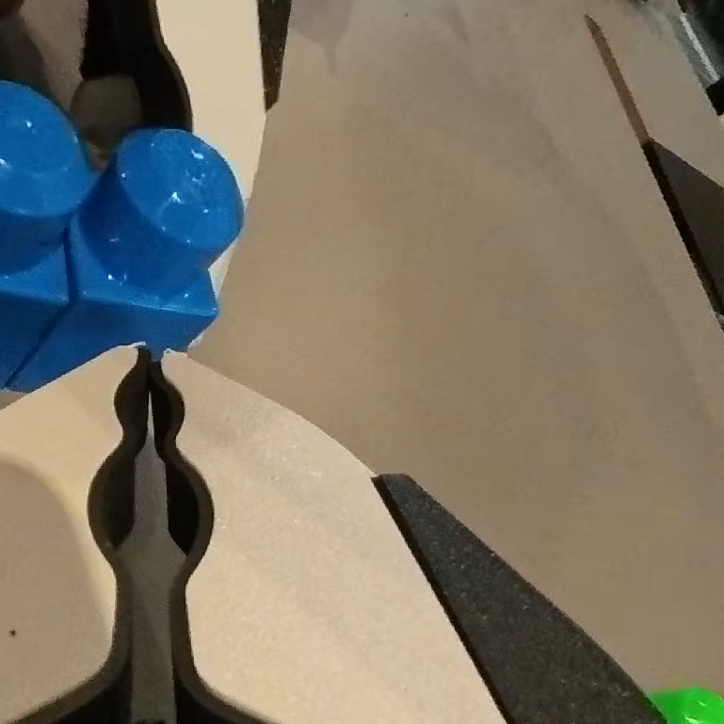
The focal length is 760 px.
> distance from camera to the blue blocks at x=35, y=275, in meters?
0.124m
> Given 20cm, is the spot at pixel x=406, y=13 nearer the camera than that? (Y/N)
N
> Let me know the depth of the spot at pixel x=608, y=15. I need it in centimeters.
67.5cm
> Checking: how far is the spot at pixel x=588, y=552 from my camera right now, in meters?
0.278m
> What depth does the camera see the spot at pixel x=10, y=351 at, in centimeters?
13.5cm
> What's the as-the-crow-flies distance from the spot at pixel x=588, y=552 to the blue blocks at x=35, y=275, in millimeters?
215mm
